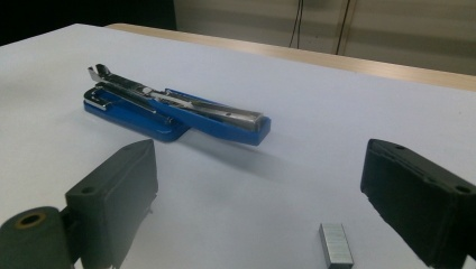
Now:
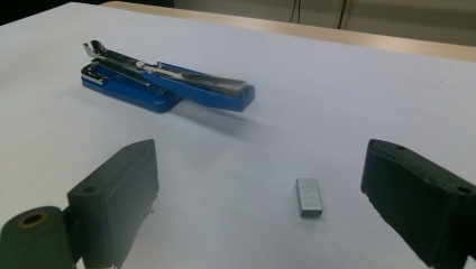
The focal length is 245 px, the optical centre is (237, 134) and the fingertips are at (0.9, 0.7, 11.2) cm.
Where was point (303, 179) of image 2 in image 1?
[328, 224]
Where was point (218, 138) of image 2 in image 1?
[231, 173]
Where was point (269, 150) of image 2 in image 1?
[288, 189]
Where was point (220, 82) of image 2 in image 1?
[234, 113]
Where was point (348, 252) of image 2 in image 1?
out of view
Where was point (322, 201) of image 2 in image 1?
[351, 250]
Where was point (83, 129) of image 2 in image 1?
[83, 159]
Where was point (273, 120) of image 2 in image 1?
[289, 154]
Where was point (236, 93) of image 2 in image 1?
[251, 125]
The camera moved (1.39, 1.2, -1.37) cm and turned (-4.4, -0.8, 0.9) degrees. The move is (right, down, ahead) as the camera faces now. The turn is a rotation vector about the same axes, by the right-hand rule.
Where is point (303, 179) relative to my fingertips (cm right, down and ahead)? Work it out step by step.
Same point in image 1: (328, 224)
Lens distortion: small
With the camera's turn undone = (328, 224) rotated by (4.4, 0.8, -0.9) degrees = (331, 202)
Shift in x = 331 − 303 = 28 px
Pixels from centre = 331 − 237 = 94 px
Depth = (focal length × move right − pixels from centre × move ahead) ÷ shift = (245 × 1.39 − 94 × (-1.37)) ÷ 28 = (340.55 − (-128.78)) ÷ 28 = 469.33 ÷ 28 = 16.8 cm
Right of the camera = (x − centre x) × depth ÷ focal length = (303 − 237) × 16.8 ÷ 245 = 4.5 cm
Down from the camera = (y − centre y) × depth ÷ focal length = (179 − 134) × 16.8 ÷ 245 = 3.1 cm
From the fingertips = (right, down, depth) − fingertips = (4.5, 3.1, 16.8) − (0.9, 0.7, 11.2) = (3.6, 2.4, 5.6) cm
Between the fingers? no
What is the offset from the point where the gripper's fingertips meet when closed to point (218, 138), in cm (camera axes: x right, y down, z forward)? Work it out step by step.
Same point in image 1: (231, 173)
Lens distortion: small
With the camera's turn undone = (231, 173) rotated by (4.4, 0.8, -0.9) degrees = (235, 154)
Shift in x = 235 − 218 = 17 px
Pixels from centre = 235 − 237 = -2 px
Depth = (focal length × move right − pixels from centre × move ahead) ÷ shift = (245 × 1.39 − (-2) × (-1.37)) ÷ 17 = (340.55 − 2.74) ÷ 17 = 337.81 ÷ 17 = 19.9 cm
Right of the camera = (x − centre x) × depth ÷ focal length = (218 − 237) × 19.9 ÷ 245 = -1.5 cm
Down from the camera = (y − centre y) × depth ÷ focal length = (138 − 134) × 19.9 ÷ 245 = 0.3 cm
From the fingertips = (right, down, depth) − fingertips = (-1.5, 0.3, 19.9) − (0.9, 0.7, 11.2) = (-2.4, -0.4, 8.7) cm
Between the fingers? no
